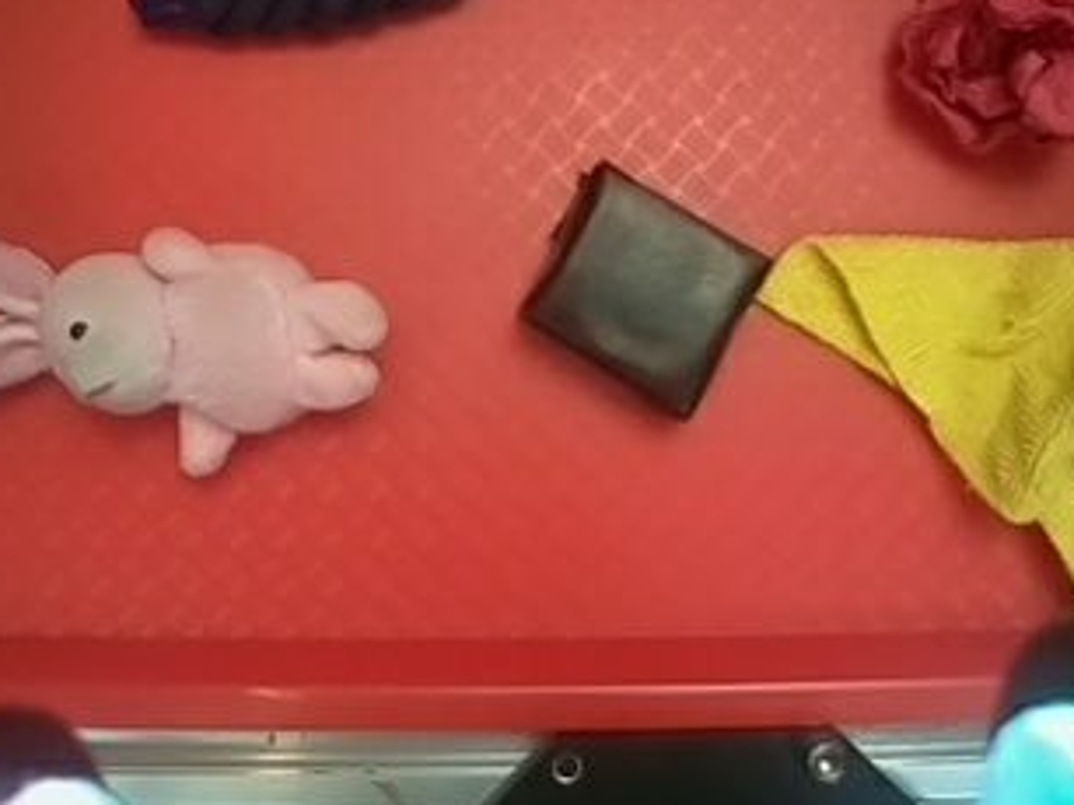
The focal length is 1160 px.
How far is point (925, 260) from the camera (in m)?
0.26
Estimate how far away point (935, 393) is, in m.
0.26
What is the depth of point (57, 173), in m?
0.27
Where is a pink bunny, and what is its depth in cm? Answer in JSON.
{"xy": [152, 330], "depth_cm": 24.1}
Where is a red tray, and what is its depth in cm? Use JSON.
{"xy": [554, 628], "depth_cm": 26.4}
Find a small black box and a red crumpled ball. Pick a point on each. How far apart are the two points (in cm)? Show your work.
Small black box: at (648, 285), depth ≈ 24.8 cm
Red crumpled ball: at (1009, 50), depth ≈ 25.2 cm
Difference across the image ≈ 9.5 cm
Depth difference = 25.2 - 24.8 = 0.4 cm
Distance = √(difference across the image² + depth difference²) = √(9.5² + 0.4²) = 9.5 cm
